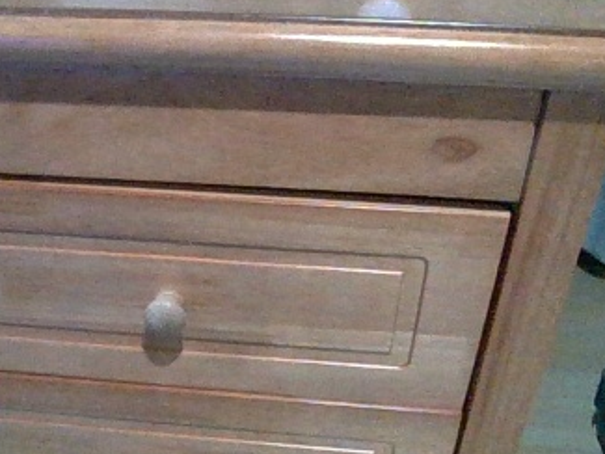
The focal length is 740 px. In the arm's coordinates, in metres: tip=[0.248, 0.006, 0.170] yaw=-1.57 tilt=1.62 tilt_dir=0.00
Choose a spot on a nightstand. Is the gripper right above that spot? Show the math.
Nightstand: pixel (192, 34)
Where the gripper would land: below the picture
Offset right in the picture ≈ -0.026 m
Offset up in the picture ≈ 0.269 m
Picture right, in the arm's axes = (cos(yaw), sin(yaw)) = (cos(-1.57), sin(-1.57)) = (0.001, -1.000)
Picture up, in the arm's axes = (-sin(yaw), cos(yaw)) = (1.000, 0.001)
Move = offset right · picture right + offset up · picture up = -0.026 · (0.001, -1.000) + 0.269 · (1.000, 0.001) = (0.269, 0.026) m
Target = tip + move = (0.248, 0.006) + (0.269, 0.026) = (0.517, 0.032) m
Length of the move = √(0.269² + 0.026²) = 0.270 m
Lined up (within 0.02 m)? 0.270 ≥ 0.02, so no
